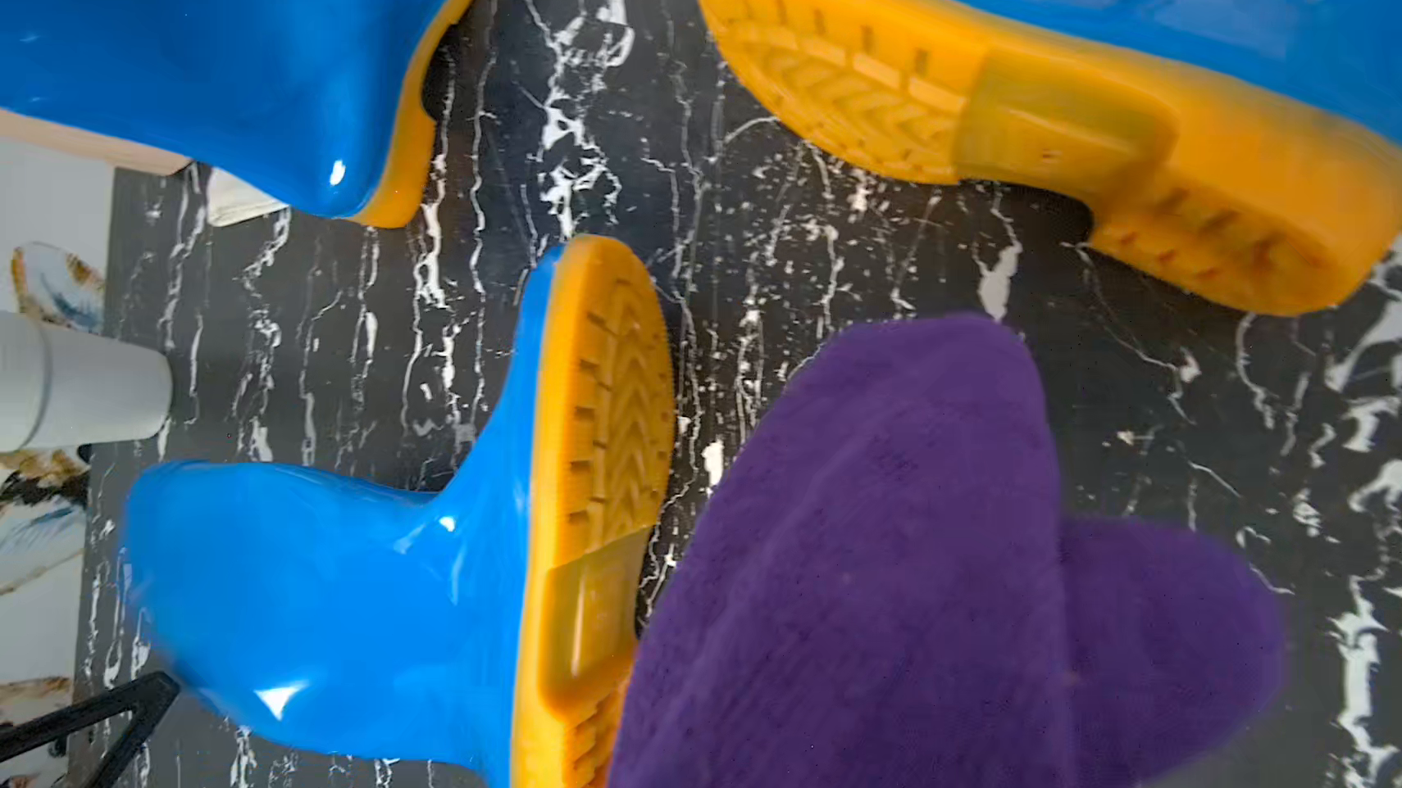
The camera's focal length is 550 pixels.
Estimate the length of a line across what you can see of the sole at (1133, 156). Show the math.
Actual span ≈ 22.1 cm
Opposite edges: (700, 0), (1387, 248)
Apparent span = √((1387 - 700)² + (248 - 0)²) = 730 px
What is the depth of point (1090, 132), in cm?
16.3
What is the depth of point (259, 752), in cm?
37.0
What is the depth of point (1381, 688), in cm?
17.5
